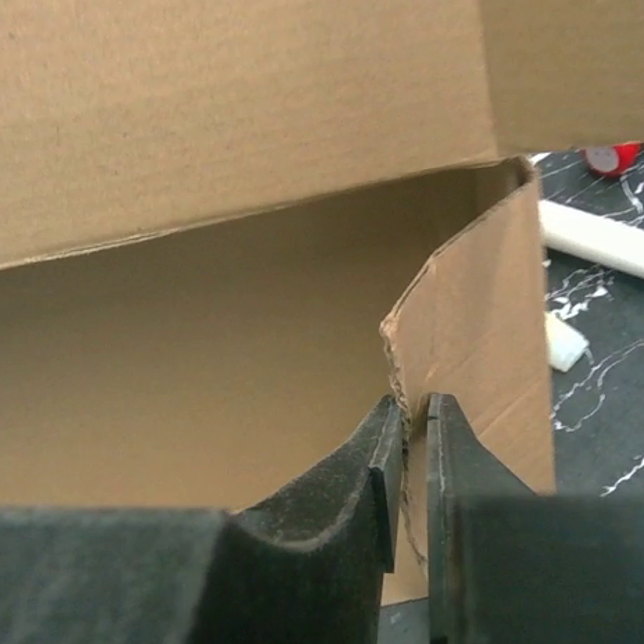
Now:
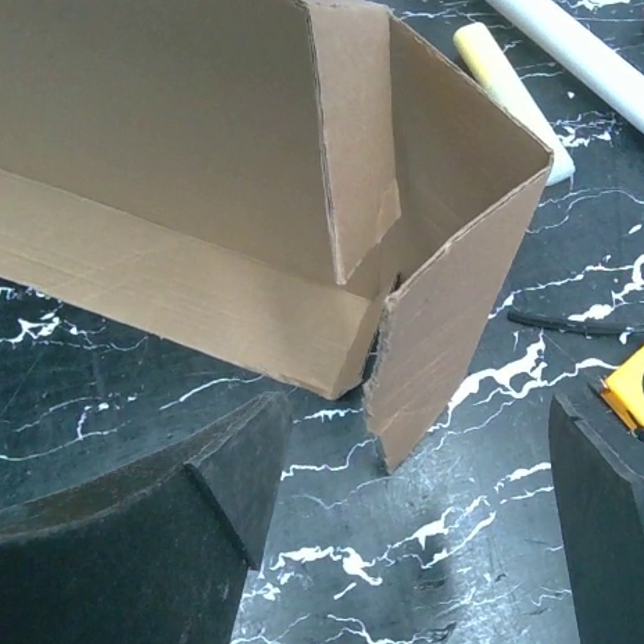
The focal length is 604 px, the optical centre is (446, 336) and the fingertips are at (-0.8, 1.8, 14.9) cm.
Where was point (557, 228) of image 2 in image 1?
[598, 413]
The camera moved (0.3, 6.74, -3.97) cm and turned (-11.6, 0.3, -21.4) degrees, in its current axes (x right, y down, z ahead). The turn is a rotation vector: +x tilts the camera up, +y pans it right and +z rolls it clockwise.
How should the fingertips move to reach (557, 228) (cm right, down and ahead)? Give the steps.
Match in image 1: (598, 413)
Lens distortion: small
Without the rotation = (598, 413) rotated by (11.6, -0.3, 21.4) degrees = (577, 342)
Disparity in y = 342 - 228 = 114 px
Pixels from centre = 342 - 336 = 6 px
Depth = (focal length * move down - pixels from centre * move ahead) / disparity = (604 * 6.74 - 6 * (-3.97)) / 114 = (4070.96 - (-23.82)) / 114 = 4094.78 / 114 = 35.9 cm
Right of the camera = (x - centre x) * depth / focal length = (557 - 446) * 35.9 / 604 = 6.6 cm
Down from the camera = (y - centre y) * depth / focal length = (228 - 336) * 35.9 / 604 = -6.4 cm
From the fingertips = (right, down, depth) - fingertips = (6.6, -6.4, 35.9) - (-0.8, 1.8, 14.9) = (7.4, -8.2, 21.0) cm
Would closing now pinch that exact spot? no
